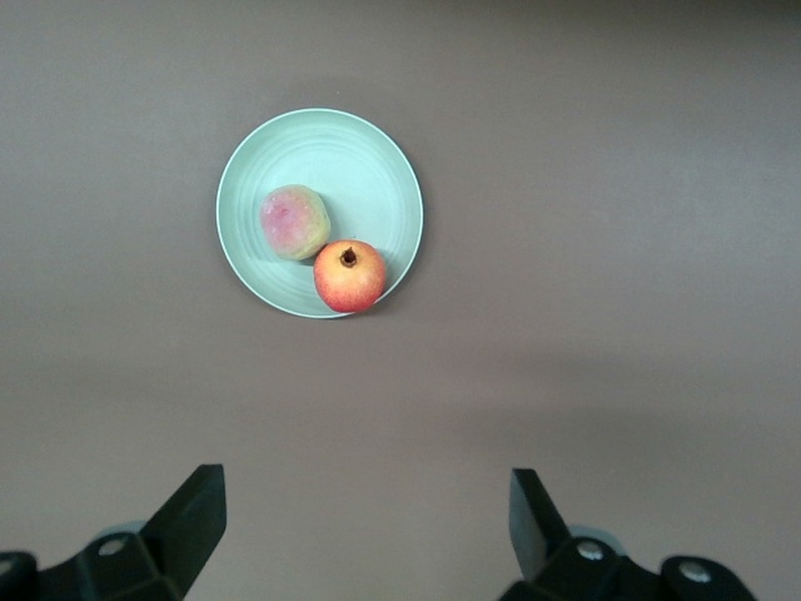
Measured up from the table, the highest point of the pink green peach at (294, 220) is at 6.2 centimeters.
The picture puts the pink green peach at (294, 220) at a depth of 49.5 centimeters.
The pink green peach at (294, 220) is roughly 6.7 centimeters across.
